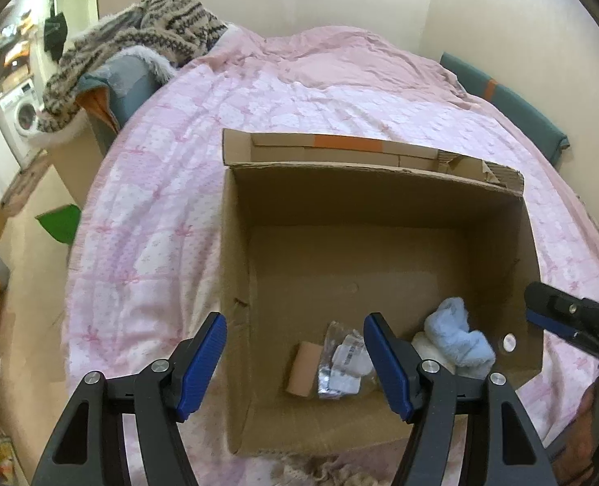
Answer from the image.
Question: What is the distance between the pink quilt at (167, 199) and pixel (411, 54), measured point to point? [inches] Round it. Don't use digits. If it isn't there, say "missing".
Answer: fifty-six inches

Question: Where in the image can you see an open cardboard box? If it isn't there, say "missing".
Answer: (379, 225)

